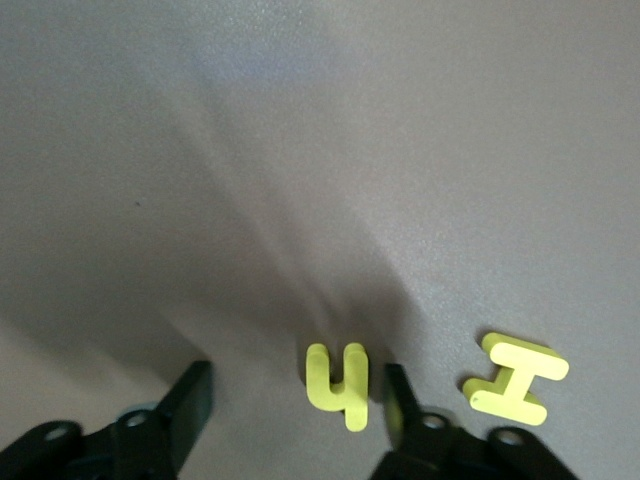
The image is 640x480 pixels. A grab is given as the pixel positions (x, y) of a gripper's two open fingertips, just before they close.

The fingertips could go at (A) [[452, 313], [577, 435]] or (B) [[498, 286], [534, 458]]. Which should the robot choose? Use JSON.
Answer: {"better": "B", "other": "slips"}

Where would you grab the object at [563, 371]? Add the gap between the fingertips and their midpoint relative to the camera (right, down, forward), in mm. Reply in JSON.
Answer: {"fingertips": [[476, 435], [548, 312]], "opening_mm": 57, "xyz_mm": [74, 52, 151]}

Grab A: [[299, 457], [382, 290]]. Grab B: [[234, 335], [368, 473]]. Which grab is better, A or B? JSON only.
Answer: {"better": "A", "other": "slips"}

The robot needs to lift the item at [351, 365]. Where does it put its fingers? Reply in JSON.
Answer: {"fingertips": [[277, 385], [391, 382]]}

